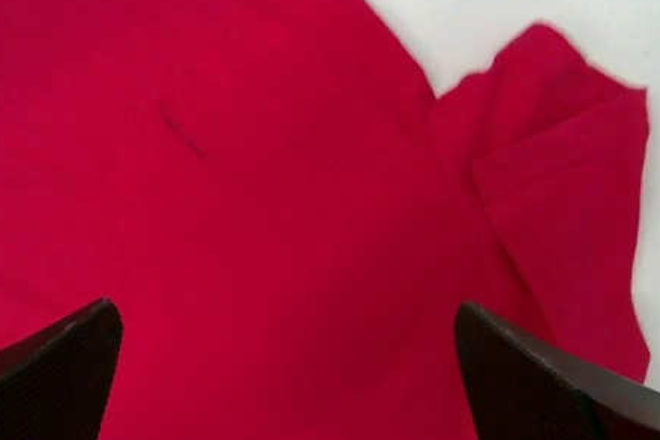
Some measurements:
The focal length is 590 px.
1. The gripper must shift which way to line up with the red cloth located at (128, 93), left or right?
left
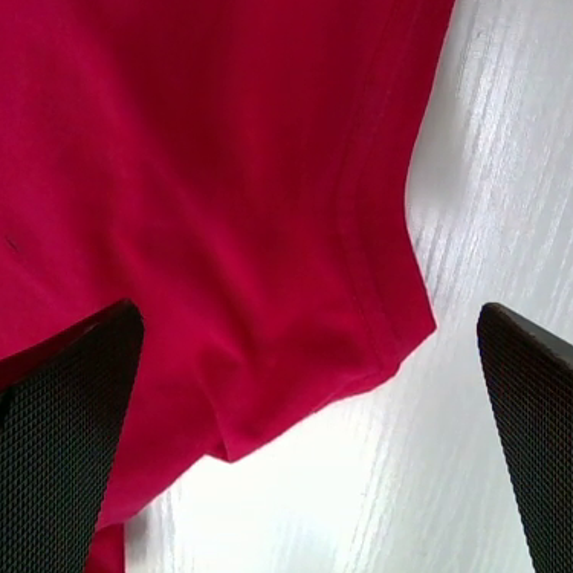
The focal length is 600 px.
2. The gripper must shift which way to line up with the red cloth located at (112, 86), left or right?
left
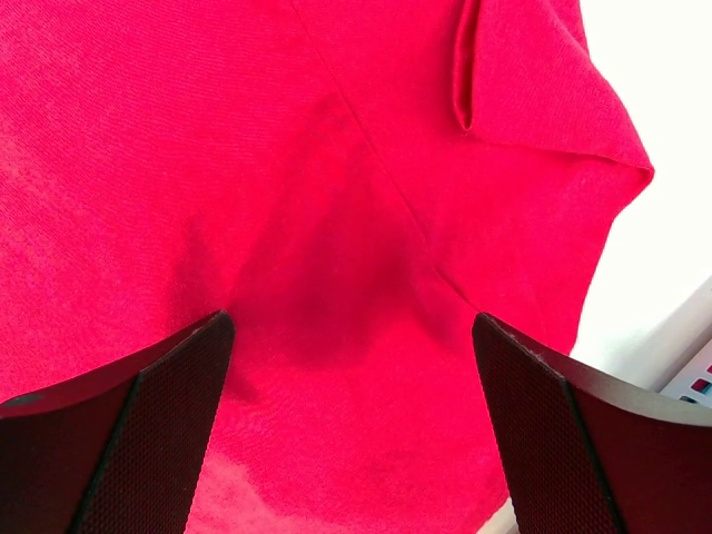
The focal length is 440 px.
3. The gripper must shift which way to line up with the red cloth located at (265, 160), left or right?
left
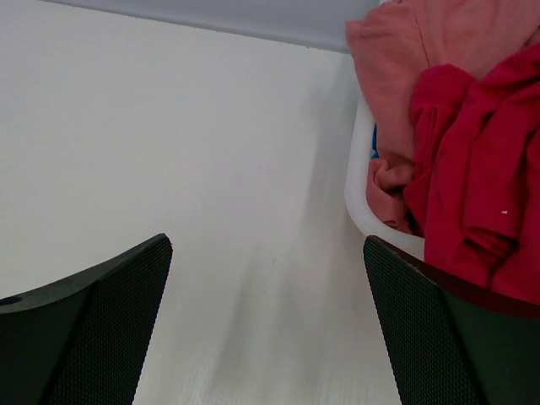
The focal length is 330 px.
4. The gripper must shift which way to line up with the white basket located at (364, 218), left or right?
right
